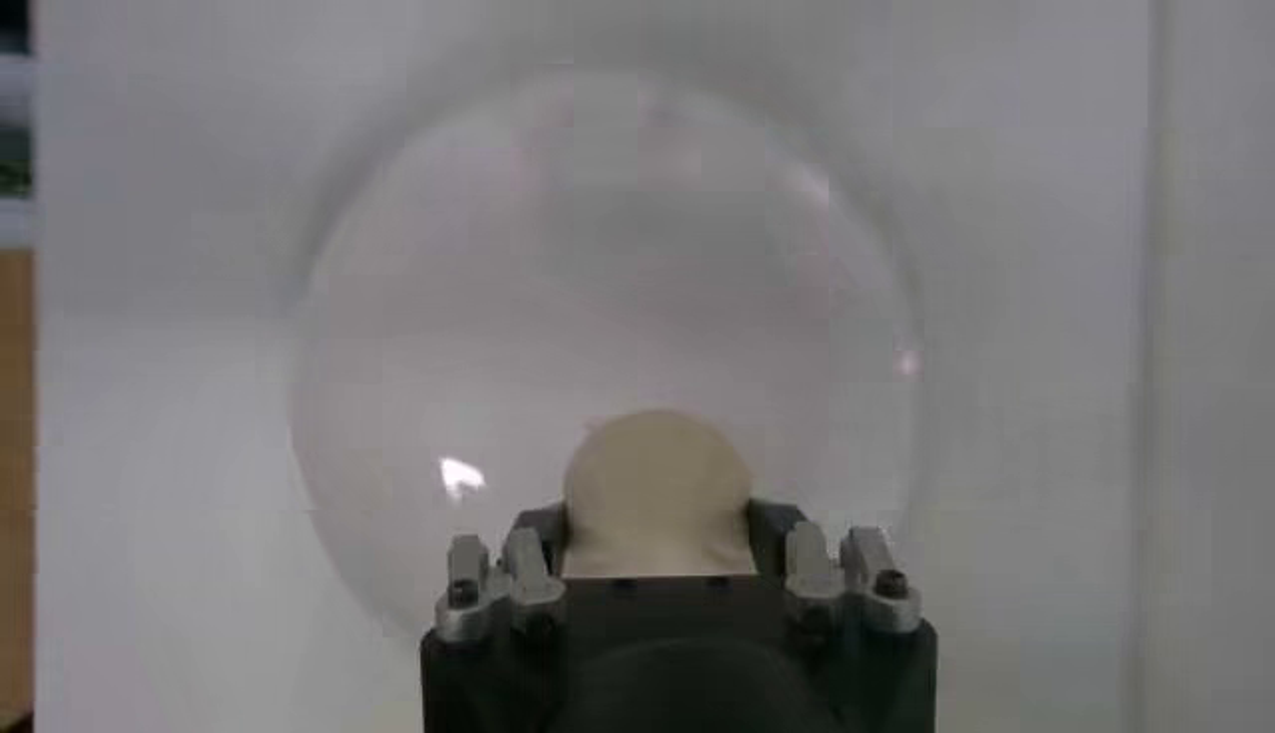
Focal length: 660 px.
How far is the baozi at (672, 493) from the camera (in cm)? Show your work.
Physical size: about 6.5 cm
Endpoints: (562, 493), (750, 493)
Size in the image = 750 - 562 = 188 px
Distance from the camera = focal length * physical size / size in the image = 660 * 6.5 / 188 = 22.8 cm
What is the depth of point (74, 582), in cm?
32.8
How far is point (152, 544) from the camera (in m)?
0.33
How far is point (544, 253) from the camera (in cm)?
33.8
